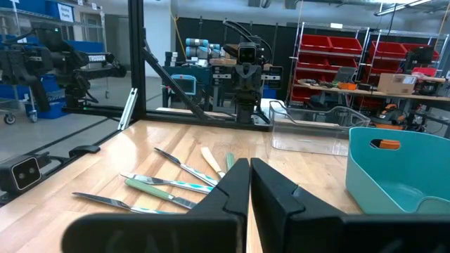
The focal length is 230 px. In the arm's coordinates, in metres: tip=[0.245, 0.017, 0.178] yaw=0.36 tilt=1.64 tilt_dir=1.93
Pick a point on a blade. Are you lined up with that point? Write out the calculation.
Blade: at (116, 203)
Where the gripper would land if lowered straight down: below the picture
Error right in the picture ≈ -0.167 m
Error up in the picture ≈ 0.201 m
Picture right, in the arm's axes = (cos(yaw), sin(yaw)) = (cos(0.36), sin(0.36)) = (0.936, 0.352)
Picture up, in the arm's axes = (-sin(yaw), cos(yaw)) = (-0.352, 0.936)
Move = error right × picture right + error up × picture up = -0.167 × (0.936, 0.352) + 0.201 × (-0.352, 0.936) = (-0.227, 0.129) m
Goal = tip + move = (0.245, 0.017) + (-0.227, 0.129) = (0.018, 0.146) m
Length of the move = √((-0.227)² + 0.129²) = 0.261 m
Lined up (within 0.02 m)? 0.261 ≥ 0.02, so no
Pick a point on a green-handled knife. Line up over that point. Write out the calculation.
Green-handled knife: at (133, 183)
Where the gripper would land if lowered straight down: below the picture
Error right in the picture ≈ -0.160 m
Error up in the picture ≈ 0.253 m
Picture right, in the arm's axes = (cos(yaw), sin(yaw)) = (cos(0.36), sin(0.36)) = (0.936, 0.352)
Picture up, in the arm's axes = (-sin(yaw), cos(yaw)) = (-0.352, 0.936)
Move = error right × picture right + error up × picture up = -0.160 × (0.936, 0.352) + 0.253 × (-0.352, 0.936) = (-0.239, 0.180) m
Goal = tip + move = (0.245, 0.017) + (-0.239, 0.180) = (0.006, 0.197) m
Length of the move = √((-0.239)² + 0.180²) = 0.299 m
Already lined up (within 0.02 m)? 0.299 ≥ 0.02, so no
